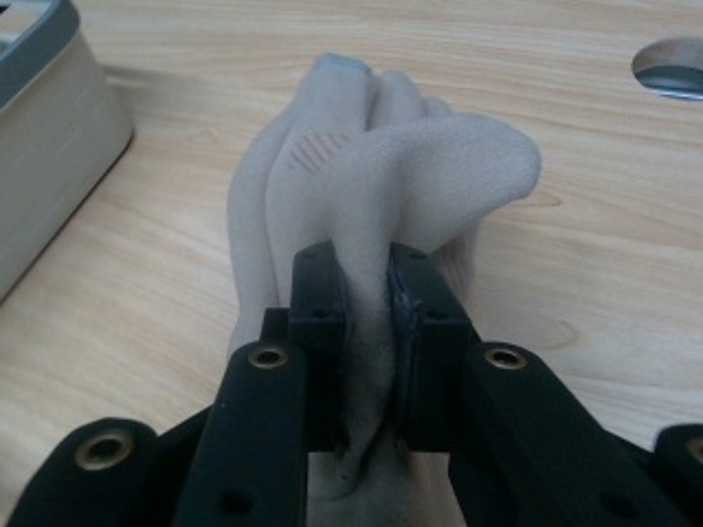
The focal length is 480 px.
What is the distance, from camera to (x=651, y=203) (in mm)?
219

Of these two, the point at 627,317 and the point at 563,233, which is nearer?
the point at 627,317

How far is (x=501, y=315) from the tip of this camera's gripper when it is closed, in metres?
0.108

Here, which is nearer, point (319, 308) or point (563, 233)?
point (319, 308)

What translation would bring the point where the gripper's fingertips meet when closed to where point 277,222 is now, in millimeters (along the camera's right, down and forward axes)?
(-17, -16, 0)

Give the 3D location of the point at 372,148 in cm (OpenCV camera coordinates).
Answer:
(0.4, -2.5, 10.6)

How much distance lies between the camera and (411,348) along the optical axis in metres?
0.076

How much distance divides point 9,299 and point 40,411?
73 mm

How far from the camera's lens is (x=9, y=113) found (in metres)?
0.209

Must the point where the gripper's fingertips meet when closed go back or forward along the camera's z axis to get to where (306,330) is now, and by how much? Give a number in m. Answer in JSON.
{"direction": "back", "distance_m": 0.038}

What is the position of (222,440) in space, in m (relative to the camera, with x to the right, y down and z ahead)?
(-0.015, 0.020, 0.053)

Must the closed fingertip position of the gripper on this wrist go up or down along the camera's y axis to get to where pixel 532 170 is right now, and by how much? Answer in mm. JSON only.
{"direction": "up", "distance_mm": 27}

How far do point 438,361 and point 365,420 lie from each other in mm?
22

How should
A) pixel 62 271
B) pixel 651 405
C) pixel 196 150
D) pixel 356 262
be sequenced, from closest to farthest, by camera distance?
pixel 356 262
pixel 651 405
pixel 62 271
pixel 196 150

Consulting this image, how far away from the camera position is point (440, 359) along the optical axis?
7.5 centimetres

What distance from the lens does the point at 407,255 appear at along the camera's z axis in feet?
0.323

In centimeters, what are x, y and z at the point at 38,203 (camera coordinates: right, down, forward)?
(-16.6, -3.2, 23.9)

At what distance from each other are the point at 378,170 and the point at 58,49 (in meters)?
0.208

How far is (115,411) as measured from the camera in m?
0.198

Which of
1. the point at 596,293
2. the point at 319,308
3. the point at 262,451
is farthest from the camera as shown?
the point at 596,293

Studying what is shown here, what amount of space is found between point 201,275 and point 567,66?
228 millimetres

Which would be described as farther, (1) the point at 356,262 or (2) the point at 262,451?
(1) the point at 356,262

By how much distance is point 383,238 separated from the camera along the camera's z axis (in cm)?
10.1

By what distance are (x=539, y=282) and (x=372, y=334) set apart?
5.33 inches

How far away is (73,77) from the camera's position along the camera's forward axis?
236 millimetres

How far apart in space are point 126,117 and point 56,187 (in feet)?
0.218

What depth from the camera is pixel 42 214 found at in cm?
24.3
